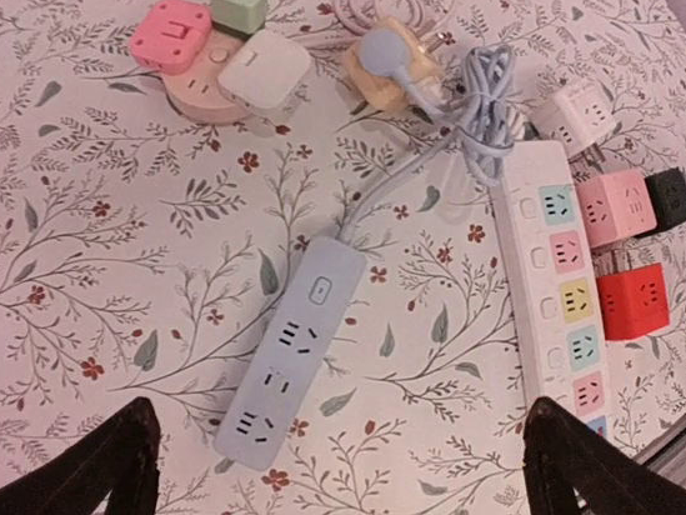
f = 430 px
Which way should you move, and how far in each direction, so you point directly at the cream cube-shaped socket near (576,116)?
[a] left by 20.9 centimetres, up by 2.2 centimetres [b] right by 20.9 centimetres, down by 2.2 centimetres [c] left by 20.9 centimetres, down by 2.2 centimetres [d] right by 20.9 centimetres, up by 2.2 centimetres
[d] right by 20.9 centimetres, up by 2.2 centimetres
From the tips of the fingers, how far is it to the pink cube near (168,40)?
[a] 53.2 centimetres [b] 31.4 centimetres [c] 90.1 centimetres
[b] 31.4 centimetres
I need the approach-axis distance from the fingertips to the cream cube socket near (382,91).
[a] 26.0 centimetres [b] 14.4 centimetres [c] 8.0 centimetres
[a] 26.0 centimetres
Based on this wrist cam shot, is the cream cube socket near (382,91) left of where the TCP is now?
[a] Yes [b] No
[b] No
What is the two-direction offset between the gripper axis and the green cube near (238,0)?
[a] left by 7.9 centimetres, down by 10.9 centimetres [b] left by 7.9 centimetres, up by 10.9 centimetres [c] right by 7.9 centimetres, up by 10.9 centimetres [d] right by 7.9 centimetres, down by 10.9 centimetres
[b] left by 7.9 centimetres, up by 10.9 centimetres
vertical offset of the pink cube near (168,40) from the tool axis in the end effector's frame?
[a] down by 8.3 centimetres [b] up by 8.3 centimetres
[b] up by 8.3 centimetres
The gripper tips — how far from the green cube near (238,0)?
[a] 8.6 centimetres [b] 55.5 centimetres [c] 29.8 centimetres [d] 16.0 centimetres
[c] 29.8 centimetres
